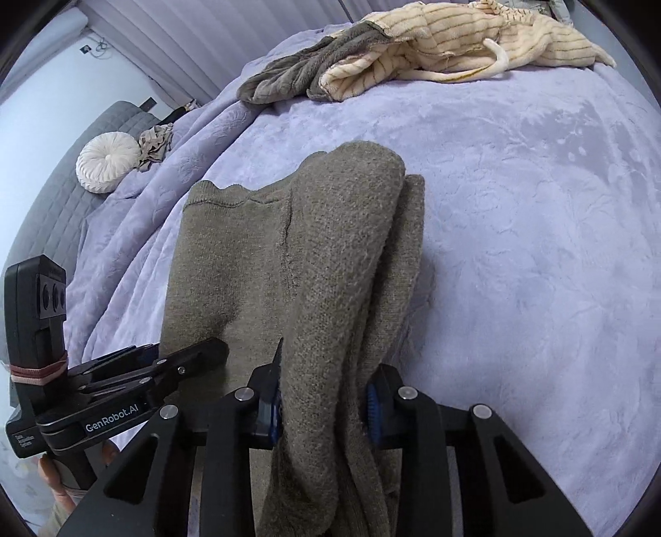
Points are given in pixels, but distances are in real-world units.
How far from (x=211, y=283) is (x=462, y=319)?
171 mm

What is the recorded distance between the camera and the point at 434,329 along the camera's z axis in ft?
0.485

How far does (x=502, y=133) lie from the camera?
0.162 meters

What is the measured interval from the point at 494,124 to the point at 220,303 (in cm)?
29.0

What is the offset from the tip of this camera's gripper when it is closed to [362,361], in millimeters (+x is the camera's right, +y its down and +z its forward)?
(14, -6, -36)

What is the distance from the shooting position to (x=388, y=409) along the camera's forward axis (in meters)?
0.074

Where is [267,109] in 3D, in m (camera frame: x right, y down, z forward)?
(-0.123, -0.382, 0.457)

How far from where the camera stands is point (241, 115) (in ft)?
1.475

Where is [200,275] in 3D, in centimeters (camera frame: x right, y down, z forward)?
(-8.9, -0.5, 16.8)

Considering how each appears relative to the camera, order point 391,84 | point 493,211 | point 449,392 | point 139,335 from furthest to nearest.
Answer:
point 139,335, point 391,84, point 493,211, point 449,392

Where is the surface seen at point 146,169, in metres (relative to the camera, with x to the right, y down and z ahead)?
(-0.726, -0.464, 0.777)

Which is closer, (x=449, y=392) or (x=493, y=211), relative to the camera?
(x=449, y=392)

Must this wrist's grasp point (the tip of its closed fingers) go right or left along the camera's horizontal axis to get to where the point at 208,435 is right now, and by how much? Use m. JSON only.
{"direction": "left", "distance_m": 0.034}

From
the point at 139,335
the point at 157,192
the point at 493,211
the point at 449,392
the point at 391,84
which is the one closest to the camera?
the point at 449,392

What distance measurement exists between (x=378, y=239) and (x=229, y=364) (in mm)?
132

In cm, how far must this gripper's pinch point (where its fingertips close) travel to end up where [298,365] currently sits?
5.1

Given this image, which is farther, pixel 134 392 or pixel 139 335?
pixel 139 335

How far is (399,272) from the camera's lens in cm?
9.6

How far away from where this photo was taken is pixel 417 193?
101 millimetres

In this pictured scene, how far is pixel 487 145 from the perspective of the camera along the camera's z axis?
0.167 meters

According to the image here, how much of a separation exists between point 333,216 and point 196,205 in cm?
15.6

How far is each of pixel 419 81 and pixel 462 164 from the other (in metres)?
0.207

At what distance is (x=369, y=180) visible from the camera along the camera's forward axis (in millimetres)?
85

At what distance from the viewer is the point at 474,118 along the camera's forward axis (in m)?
0.178

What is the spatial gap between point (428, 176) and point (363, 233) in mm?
147

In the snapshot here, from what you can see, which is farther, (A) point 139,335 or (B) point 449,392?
(A) point 139,335

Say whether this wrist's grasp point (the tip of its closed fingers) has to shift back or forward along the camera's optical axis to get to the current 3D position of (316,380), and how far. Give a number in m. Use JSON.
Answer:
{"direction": "back", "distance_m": 0.052}
